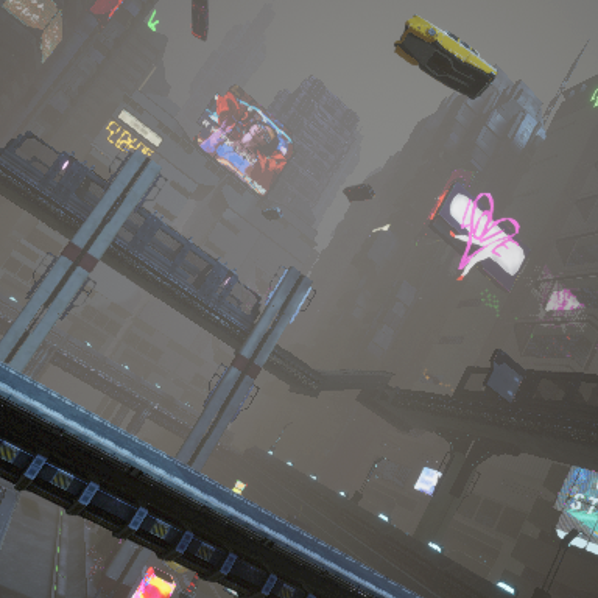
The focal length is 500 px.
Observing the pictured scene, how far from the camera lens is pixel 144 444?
14.8 meters

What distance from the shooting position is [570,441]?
29.1 meters

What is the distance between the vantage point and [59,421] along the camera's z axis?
33.3 feet

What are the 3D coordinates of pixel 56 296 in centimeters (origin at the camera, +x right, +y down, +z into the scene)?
(-1613, -5, 3187)

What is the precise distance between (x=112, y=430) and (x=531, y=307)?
56.1 metres

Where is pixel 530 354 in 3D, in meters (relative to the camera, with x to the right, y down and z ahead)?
(24.87, 6.40, 56.37)

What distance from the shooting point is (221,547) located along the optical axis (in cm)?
1250

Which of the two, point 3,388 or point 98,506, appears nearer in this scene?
point 3,388

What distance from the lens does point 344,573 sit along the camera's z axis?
42.4 feet

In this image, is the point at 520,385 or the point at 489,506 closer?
the point at 520,385

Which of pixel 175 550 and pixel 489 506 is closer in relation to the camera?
pixel 175 550

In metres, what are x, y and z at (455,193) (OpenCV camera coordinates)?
(18.05, -11.93, 62.15)

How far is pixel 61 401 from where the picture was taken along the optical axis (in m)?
13.5

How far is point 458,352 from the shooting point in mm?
65092

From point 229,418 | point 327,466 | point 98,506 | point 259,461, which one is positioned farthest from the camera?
point 327,466

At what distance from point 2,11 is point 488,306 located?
274ft

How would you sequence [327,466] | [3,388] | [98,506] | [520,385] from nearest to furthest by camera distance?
[3,388] → [98,506] → [520,385] → [327,466]

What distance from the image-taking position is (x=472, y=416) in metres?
35.8

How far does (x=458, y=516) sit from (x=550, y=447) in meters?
20.8

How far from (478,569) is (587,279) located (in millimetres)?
32568

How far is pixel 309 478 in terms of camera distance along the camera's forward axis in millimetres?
47269

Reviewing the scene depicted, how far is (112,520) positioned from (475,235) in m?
58.6

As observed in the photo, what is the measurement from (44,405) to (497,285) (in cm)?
6193
